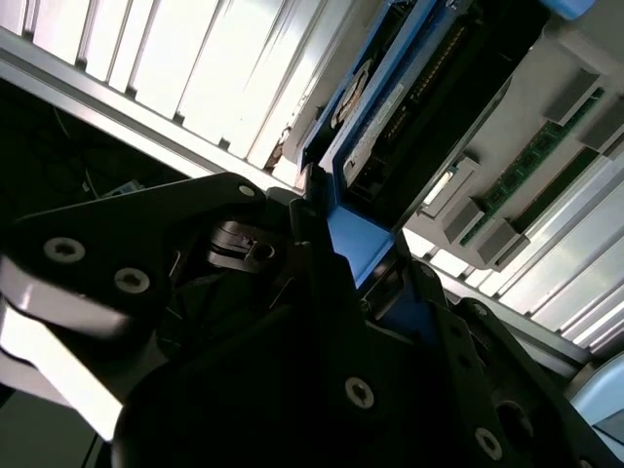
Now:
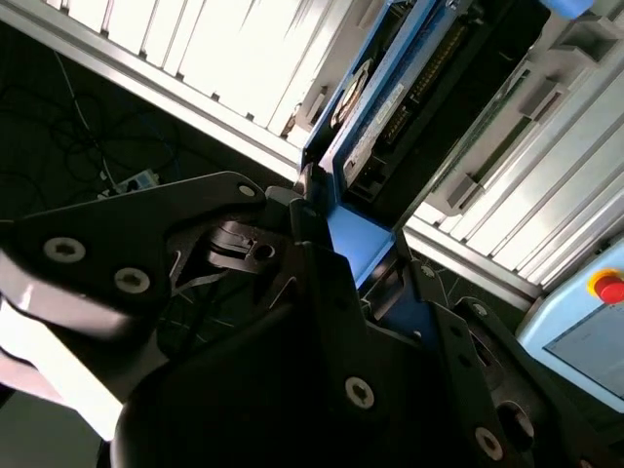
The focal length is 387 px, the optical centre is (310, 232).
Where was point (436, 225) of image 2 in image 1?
[461, 278]
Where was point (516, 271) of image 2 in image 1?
[559, 332]
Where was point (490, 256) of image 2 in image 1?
[528, 315]
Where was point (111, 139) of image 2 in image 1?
[93, 148]
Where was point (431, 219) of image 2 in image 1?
[456, 272]
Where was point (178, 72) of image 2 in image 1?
[129, 88]
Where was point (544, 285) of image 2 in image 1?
[593, 348]
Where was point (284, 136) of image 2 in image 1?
[268, 169]
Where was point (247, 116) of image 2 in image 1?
[220, 144]
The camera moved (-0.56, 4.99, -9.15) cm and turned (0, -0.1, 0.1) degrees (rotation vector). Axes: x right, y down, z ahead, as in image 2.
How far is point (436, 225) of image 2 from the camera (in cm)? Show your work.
In image 1: (461, 278)
Lens distortion: small
Without the rotation = (461, 278) rotated by (0, 0.1, -0.1) degrees = (462, 278)
Disparity in y = 278 - 225 = 53 px
Pixels from centre = 278 - 232 = 46 px
Depth = (focal length * move down - pixels from centre * move ahead) / disparity = (387 * 4.99 - 46 * (-9.15)) / 53 = (1931.13 - (-420.9)) / 53 = 2352.03 / 53 = 44.4 cm
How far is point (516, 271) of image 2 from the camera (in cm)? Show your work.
In image 1: (559, 332)
Lens distortion: small
Without the rotation = (559, 332) rotated by (0, 0.1, -0.1) degrees = (560, 332)
Disparity in y = 332 - 271 = 61 px
Pixels from centre = 332 - 232 = 100 px
Depth = (focal length * move down - pixels from centre * move ahead) / disparity = (387 * 4.99 - 100 * (-9.15)) / 61 = (1931.13 - (-915)) / 61 = 2846.13 / 61 = 46.7 cm
